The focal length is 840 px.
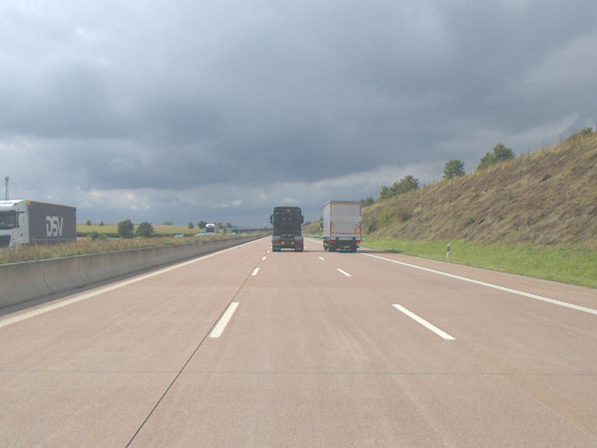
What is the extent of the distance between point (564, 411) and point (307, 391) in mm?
2360

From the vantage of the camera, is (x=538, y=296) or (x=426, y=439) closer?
(x=426, y=439)

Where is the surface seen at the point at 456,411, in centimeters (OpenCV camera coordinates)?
(137, 155, 724)

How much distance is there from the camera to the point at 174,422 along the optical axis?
265 inches

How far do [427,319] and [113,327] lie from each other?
17.9 ft

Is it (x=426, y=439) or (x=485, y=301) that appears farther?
(x=485, y=301)

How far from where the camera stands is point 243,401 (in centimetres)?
753

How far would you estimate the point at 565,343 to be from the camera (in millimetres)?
11875

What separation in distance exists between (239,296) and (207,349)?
855cm

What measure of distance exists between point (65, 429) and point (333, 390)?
2.75 m

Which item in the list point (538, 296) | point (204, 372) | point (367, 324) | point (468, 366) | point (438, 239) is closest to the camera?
point (204, 372)

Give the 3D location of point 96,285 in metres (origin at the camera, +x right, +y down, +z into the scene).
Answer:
(-5.70, 1.66, 23.56)

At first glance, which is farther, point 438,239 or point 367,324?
point 438,239

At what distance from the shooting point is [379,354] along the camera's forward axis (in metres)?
10.6

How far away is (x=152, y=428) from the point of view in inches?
258

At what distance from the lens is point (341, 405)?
293 inches

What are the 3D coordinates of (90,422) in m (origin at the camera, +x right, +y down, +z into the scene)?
(-1.66, 1.51, 6.66)

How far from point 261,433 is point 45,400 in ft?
7.54

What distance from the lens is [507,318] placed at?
15363 millimetres

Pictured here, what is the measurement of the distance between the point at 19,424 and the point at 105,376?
2258 mm

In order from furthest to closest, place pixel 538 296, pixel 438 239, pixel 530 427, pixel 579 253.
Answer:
pixel 438 239 → pixel 579 253 → pixel 538 296 → pixel 530 427

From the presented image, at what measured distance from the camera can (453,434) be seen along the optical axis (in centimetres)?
647

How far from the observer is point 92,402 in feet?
25.0
